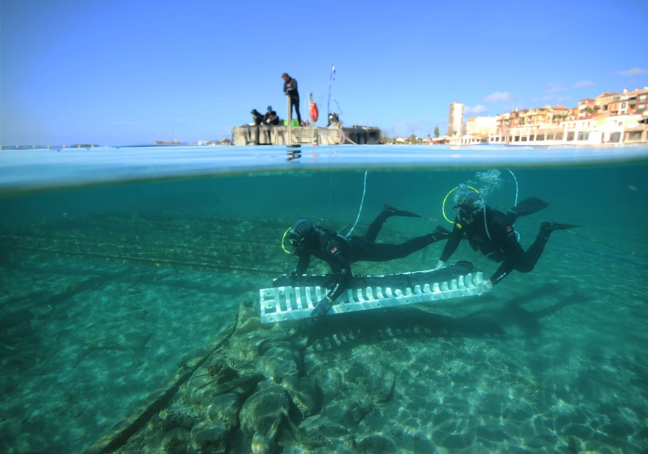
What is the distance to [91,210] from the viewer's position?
37156 mm

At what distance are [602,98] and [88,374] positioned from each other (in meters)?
91.9

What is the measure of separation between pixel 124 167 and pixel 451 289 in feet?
35.8

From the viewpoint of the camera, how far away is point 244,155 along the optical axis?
12789 millimetres

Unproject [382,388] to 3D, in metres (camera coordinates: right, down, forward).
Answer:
(0.93, 2.58, 4.96)

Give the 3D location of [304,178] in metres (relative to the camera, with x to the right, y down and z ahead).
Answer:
(-1.36, -3.47, 22.00)

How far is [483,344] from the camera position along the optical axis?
20.1 ft

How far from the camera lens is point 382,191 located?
3891cm

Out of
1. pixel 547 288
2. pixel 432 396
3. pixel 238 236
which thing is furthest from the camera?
pixel 238 236

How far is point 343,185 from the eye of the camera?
1135 inches

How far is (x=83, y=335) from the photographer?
743 centimetres

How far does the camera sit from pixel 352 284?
5973 mm

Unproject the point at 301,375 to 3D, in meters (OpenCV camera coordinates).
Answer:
(-0.39, 2.54, 5.30)

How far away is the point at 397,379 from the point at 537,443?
1976 millimetres

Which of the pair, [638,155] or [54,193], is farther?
[638,155]

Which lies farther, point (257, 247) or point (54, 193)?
point (54, 193)

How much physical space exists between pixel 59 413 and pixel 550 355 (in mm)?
8756

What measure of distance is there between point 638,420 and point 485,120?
199ft

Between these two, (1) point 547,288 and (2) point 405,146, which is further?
(2) point 405,146

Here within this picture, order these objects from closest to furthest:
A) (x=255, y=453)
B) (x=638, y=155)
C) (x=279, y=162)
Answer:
(x=255, y=453), (x=279, y=162), (x=638, y=155)

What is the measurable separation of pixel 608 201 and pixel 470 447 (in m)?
72.0

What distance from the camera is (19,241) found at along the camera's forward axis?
12.1 meters

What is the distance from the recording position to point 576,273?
9984 millimetres
